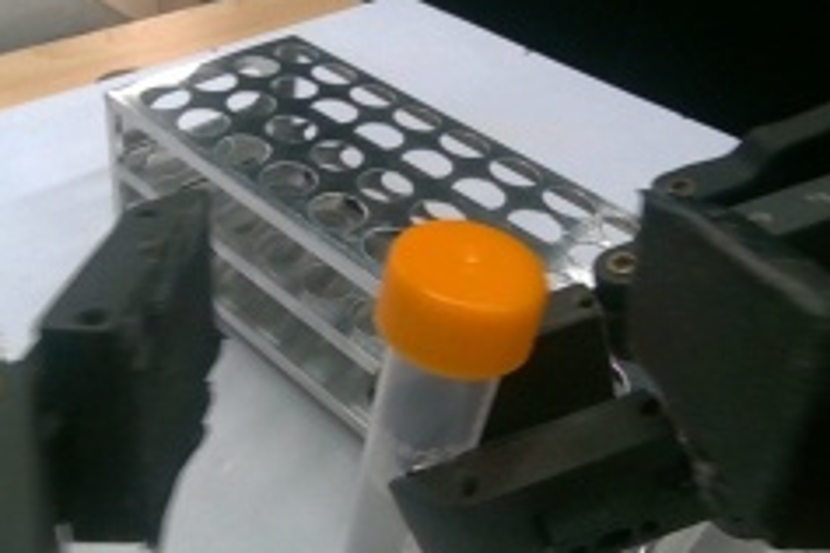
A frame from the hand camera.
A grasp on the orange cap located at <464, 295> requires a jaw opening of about 0.8 inches.
